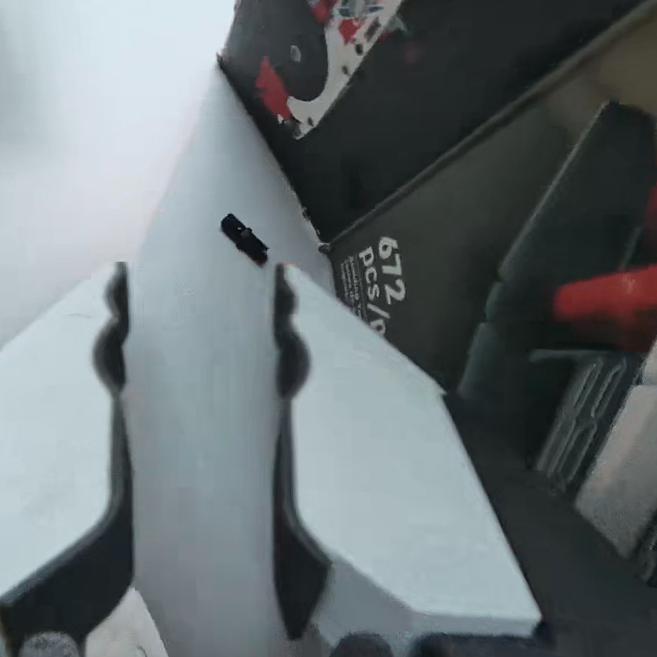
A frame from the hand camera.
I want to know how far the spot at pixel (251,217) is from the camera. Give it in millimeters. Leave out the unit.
182
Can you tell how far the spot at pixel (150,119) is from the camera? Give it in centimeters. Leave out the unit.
17.5
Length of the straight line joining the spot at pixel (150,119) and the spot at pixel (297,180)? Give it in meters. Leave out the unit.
0.049
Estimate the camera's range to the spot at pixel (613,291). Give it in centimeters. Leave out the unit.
9.0
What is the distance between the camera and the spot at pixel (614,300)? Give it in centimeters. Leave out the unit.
9.0
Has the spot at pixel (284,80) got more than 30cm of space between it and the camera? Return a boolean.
false
